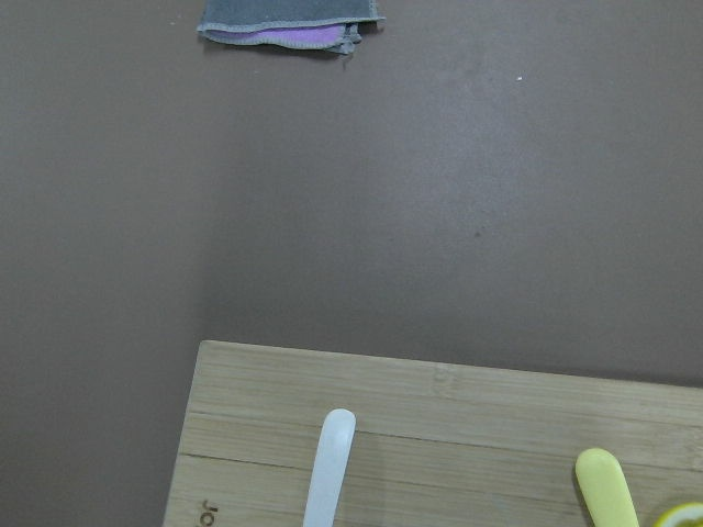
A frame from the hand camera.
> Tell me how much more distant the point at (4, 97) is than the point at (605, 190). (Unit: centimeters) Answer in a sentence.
The camera's distance to the point at (4, 97) is greater than its distance to the point at (605, 190) by 5.9cm.
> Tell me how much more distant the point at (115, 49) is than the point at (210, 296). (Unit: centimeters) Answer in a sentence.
The camera's distance to the point at (115, 49) is greater than its distance to the point at (210, 296) by 6.8cm.
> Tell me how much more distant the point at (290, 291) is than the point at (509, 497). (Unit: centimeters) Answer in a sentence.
The camera's distance to the point at (290, 291) is greater than its distance to the point at (509, 497) by 6.2cm.
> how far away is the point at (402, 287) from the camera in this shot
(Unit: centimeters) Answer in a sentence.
Along the camera's viewing axis, the point at (402, 287) is 31.5cm out.
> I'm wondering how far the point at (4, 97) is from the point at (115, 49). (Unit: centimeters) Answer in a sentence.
The straight-line distance between the point at (115, 49) and the point at (4, 97) is 9.1cm.
